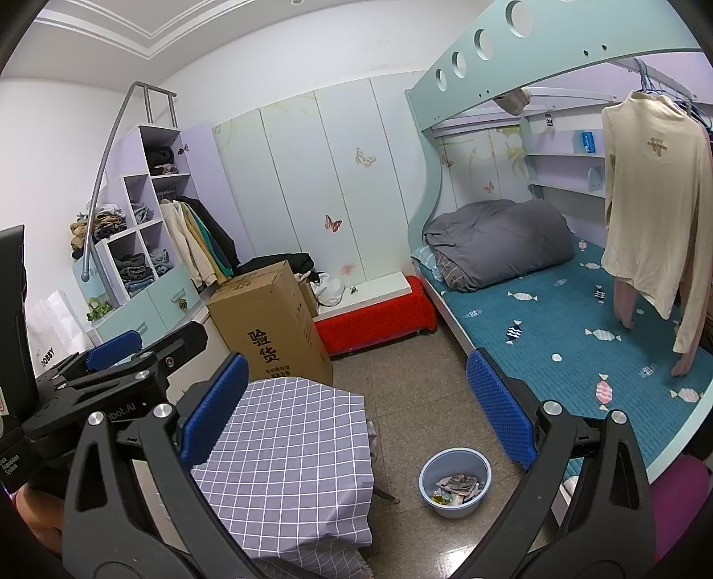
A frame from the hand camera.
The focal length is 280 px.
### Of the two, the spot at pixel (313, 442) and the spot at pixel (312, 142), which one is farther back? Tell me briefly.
It's the spot at pixel (312, 142).

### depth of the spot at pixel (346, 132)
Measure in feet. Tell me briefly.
Roughly 5.6 feet.

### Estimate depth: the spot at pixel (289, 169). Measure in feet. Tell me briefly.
About 5.8 feet from the camera.

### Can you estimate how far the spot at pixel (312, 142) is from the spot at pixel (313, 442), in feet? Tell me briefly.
approx 5.8 feet

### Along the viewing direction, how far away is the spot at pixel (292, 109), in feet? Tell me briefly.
That's 5.3 feet.

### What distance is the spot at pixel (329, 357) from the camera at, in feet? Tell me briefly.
Maybe 6.5 feet.

